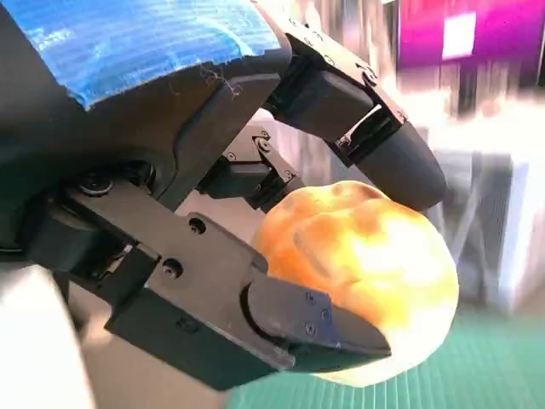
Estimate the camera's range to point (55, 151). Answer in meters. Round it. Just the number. 0.05
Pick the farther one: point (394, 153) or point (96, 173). point (394, 153)
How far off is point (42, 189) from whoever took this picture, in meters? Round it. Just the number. 0.06
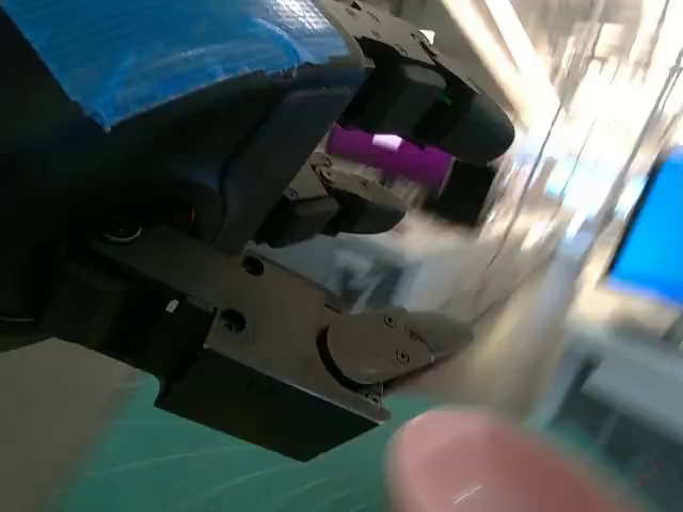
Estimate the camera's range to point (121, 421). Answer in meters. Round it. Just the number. 0.38
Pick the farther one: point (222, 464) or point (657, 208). point (657, 208)
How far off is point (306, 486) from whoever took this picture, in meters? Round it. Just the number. 0.37
